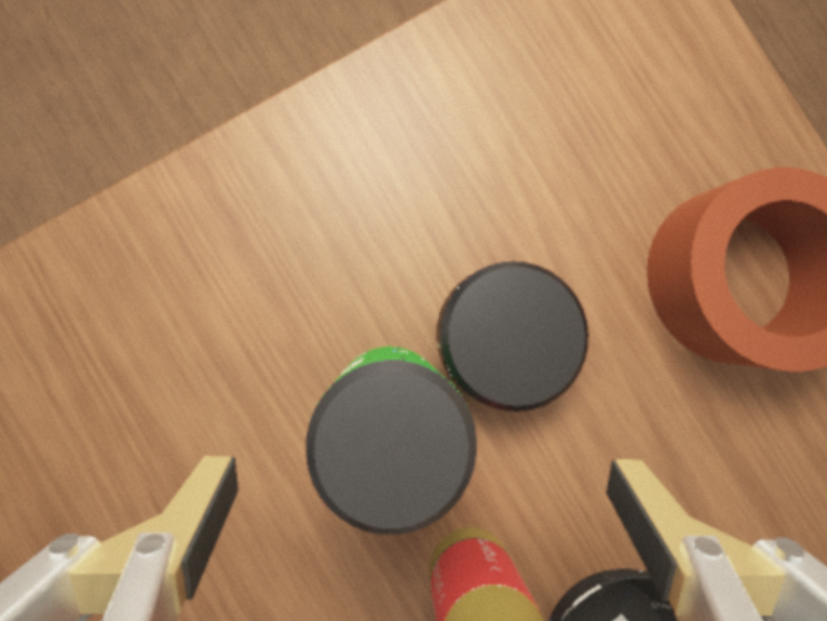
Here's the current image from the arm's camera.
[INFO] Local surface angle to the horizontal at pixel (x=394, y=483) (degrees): 0°
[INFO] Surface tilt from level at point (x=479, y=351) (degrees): 0°
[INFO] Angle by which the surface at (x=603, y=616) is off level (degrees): 0°
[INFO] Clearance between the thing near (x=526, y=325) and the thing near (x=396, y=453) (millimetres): 6 millimeters
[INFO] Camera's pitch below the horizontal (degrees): 87°
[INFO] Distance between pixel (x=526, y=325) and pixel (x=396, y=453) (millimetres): 124 millimeters
